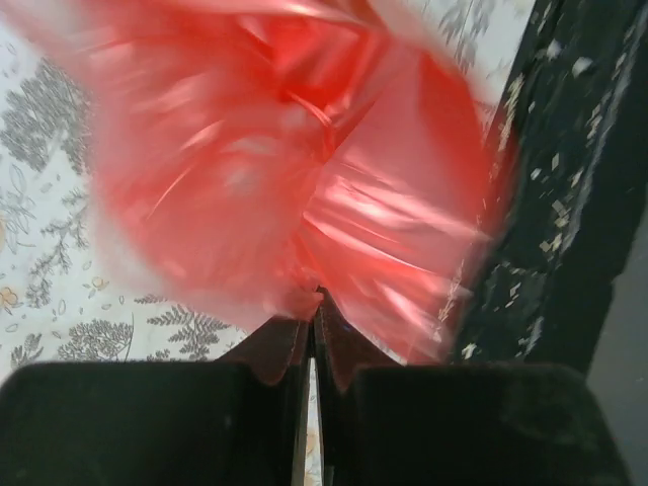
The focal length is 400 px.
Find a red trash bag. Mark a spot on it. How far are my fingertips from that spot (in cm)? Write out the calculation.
Where the fingertips would meet: at (312, 294), depth ≈ 14.9 cm
Red trash bag: at (289, 149), depth ≈ 29.4 cm
Ahead = object depth - fingertip depth = 29.4 - 14.9 = 14.5 cm
Right of the fingertips ≈ -1.9 cm
Down from the fingertips ≈ -9.0 cm
Straight-line distance = √(ahead² + right² + down²) = √(14.5² + (-1.9)² + (-9.0)²) = 17.2 cm
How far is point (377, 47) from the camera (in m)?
0.294
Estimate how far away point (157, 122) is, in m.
0.285
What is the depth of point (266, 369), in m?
0.073
